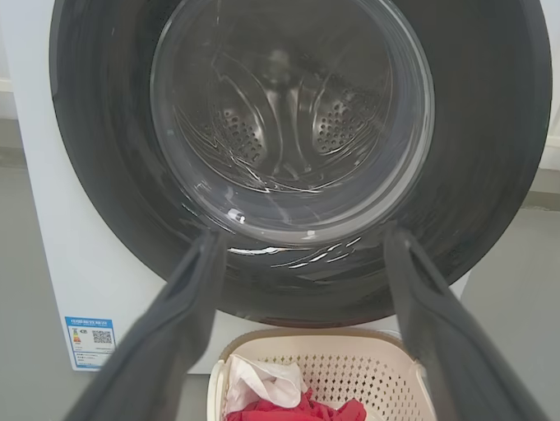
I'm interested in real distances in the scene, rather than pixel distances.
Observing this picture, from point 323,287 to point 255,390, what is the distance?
0.522ft

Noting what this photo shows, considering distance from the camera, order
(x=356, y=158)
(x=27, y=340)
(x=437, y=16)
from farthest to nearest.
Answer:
(x=27, y=340) → (x=356, y=158) → (x=437, y=16)

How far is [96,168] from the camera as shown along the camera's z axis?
44.1 centimetres

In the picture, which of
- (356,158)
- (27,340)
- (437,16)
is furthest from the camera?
(27,340)

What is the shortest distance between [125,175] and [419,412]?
47.6 centimetres

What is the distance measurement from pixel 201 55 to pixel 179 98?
56 millimetres

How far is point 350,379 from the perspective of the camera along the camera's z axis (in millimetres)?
624

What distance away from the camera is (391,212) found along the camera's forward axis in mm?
472

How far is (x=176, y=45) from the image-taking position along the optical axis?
419 mm

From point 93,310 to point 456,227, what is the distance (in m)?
0.493

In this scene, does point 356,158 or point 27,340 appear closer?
point 356,158

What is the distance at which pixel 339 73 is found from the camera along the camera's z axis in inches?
17.61

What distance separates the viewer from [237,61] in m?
0.445

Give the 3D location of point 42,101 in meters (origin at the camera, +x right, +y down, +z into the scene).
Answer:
(-0.257, -0.118, 0.435)

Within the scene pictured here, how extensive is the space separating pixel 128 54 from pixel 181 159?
133 millimetres

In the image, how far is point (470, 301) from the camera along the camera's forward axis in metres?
0.885

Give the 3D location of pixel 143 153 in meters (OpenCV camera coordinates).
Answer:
(-0.153, -0.064, 0.457)

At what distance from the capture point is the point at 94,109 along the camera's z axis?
0.413m

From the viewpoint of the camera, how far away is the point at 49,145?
459mm

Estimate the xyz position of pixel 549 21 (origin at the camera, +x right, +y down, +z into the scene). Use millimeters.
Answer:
(292, -204, 394)

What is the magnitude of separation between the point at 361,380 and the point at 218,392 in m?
0.235

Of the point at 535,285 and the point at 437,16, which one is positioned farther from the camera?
the point at 535,285

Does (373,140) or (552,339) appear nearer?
(373,140)
